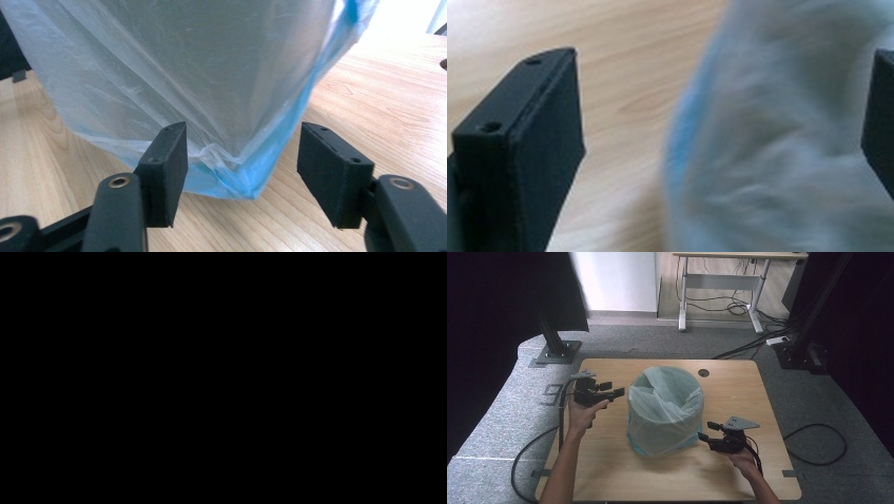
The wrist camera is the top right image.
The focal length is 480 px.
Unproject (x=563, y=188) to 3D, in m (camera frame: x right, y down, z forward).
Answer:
(-0.021, 0.013, 0.099)

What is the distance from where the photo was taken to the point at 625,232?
0.275m

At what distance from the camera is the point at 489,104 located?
8.4 centimetres

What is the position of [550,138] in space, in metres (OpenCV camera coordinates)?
(-0.022, 0.002, 0.090)

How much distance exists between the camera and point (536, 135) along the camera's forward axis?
8.4 centimetres

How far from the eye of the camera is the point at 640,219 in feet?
0.927

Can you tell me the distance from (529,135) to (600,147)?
0.225 m

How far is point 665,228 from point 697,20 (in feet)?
0.643

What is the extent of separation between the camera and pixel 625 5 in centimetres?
39.3

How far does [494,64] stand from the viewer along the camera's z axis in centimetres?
32.0

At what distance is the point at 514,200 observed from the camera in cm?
7.8

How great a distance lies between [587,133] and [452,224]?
0.244m

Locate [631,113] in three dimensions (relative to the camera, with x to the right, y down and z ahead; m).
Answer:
(-0.026, -0.009, 0.327)

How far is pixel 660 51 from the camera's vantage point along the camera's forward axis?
370mm

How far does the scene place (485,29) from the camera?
33.7 cm
